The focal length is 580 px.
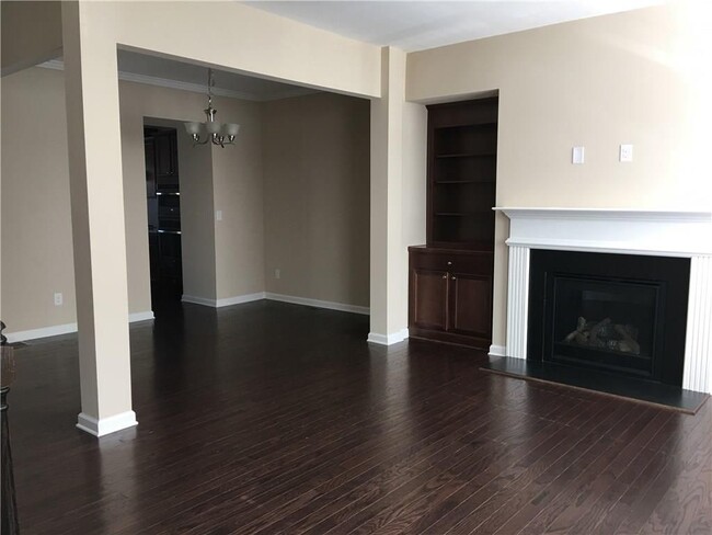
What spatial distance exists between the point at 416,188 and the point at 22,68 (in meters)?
3.33

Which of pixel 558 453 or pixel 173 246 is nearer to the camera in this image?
pixel 558 453

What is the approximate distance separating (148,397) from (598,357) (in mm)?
3327

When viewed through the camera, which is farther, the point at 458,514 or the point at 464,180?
the point at 464,180

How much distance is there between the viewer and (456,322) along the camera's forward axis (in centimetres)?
542

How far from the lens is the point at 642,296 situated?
4.26m

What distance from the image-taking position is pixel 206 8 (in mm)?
3803

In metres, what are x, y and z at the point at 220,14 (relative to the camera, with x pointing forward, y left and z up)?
(3.90, 0.90, 1.69)

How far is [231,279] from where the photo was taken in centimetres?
745

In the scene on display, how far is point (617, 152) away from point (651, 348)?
144cm

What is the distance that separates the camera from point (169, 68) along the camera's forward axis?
586cm

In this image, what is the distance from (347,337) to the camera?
5.73m

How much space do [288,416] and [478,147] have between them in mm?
3179

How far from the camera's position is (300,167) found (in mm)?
7215

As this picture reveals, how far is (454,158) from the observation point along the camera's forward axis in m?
5.68

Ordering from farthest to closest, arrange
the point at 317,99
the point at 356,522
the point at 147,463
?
the point at 317,99 → the point at 147,463 → the point at 356,522

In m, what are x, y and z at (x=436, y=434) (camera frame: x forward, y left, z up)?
(3.40, -0.47, -0.97)

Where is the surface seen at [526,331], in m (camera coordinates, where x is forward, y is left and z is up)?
(4.81, -1.40, -0.53)

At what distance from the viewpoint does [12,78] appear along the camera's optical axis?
5.28 meters

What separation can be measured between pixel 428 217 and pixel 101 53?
11.0ft

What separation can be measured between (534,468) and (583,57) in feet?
10.0

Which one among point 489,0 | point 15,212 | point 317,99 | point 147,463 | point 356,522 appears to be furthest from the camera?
point 317,99
